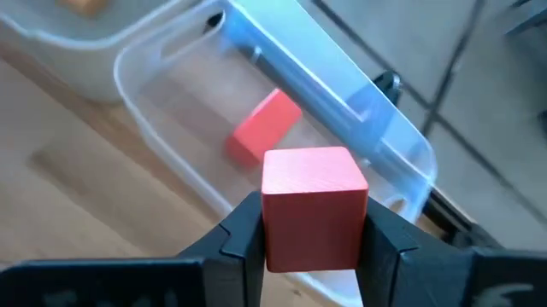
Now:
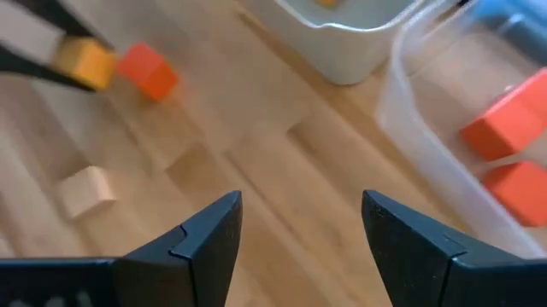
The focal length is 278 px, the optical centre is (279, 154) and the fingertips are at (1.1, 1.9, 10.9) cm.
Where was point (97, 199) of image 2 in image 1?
out of view
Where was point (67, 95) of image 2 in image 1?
out of view
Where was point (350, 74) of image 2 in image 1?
[104, 92]
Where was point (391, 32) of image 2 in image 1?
[112, 51]
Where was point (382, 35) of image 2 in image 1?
[107, 53]
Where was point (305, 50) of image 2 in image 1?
[44, 63]
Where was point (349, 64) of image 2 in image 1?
[96, 80]
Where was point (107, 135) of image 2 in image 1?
out of view
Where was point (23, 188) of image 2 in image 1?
out of view
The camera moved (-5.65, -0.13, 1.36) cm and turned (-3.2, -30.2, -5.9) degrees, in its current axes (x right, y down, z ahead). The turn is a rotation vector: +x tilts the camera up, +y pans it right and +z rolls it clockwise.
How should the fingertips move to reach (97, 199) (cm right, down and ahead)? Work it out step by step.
Same point in image 1: out of view, so can't triangulate
Depth by eye: about 21.0 cm
Right of the camera = (x - centre x) * depth / focal length = (97 - 279) * 21.0 / 278 = -13.7 cm
Down from the camera = (y - centre y) * depth / focal length = (199 - 154) * 21.0 / 278 = 3.4 cm
Offset = (right, down, depth) - fingertips = (-13.7, 3.4, 21.0) - (1.1, 1.9, 10.9) = (-14.8, 1.5, 10.1) cm
If I closed now, would that point be between the fingertips? no
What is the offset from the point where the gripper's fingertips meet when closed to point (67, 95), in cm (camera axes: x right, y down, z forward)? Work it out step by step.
Same point in image 1: out of view, so can't triangulate
Depth by eye: about 24.6 cm
Right of the camera: about -18.9 cm
Down from the camera: about -5.3 cm
Offset = (right, down, depth) - fingertips = (-18.9, -5.3, 24.6) - (1.1, 1.9, 10.9) = (-20.0, -7.2, 13.7) cm
If I closed now, would that point be between the fingertips? no
